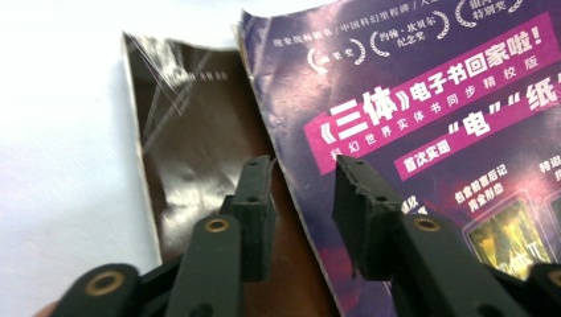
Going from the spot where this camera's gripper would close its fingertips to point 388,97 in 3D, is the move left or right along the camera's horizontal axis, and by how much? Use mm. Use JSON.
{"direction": "right", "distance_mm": 44}

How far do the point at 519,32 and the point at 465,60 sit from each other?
1.37 inches

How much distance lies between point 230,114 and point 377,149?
7.2 cm

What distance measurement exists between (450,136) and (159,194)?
0.458 ft

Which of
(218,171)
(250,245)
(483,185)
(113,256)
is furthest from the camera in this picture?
(483,185)

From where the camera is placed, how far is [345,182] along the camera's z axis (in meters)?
0.088

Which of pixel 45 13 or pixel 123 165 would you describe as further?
pixel 45 13

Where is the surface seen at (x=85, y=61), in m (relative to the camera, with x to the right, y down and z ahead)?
(-0.088, -0.044, 0.129)

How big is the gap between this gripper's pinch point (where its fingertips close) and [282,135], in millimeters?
26

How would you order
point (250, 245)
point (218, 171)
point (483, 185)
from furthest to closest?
point (483, 185), point (218, 171), point (250, 245)

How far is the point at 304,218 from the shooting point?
4.31 inches

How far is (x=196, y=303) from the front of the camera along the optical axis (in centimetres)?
4.5

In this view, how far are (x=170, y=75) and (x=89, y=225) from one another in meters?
0.071

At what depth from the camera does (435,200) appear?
136mm

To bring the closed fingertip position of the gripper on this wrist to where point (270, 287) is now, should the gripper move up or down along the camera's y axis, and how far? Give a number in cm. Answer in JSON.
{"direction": "down", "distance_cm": 4.0}

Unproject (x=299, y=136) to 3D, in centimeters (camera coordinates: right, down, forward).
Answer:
(1.0, -1.0, 13.1)

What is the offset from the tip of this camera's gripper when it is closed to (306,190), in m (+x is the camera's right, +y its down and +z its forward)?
(0.000, 0.006, 0.002)

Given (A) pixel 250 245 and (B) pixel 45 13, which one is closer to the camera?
(A) pixel 250 245

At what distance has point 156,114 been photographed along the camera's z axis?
4.71 inches

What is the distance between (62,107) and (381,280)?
0.134 meters

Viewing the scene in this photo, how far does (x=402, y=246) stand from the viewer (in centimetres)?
6.3

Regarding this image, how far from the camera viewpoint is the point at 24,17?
5.08 inches

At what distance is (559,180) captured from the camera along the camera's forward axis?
15.0 cm

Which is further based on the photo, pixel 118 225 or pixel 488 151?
pixel 488 151

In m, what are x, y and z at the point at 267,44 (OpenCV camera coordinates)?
(-0.005, -0.056, 0.138)

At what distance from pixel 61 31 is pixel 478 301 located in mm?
179

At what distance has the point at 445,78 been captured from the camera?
14.8 cm
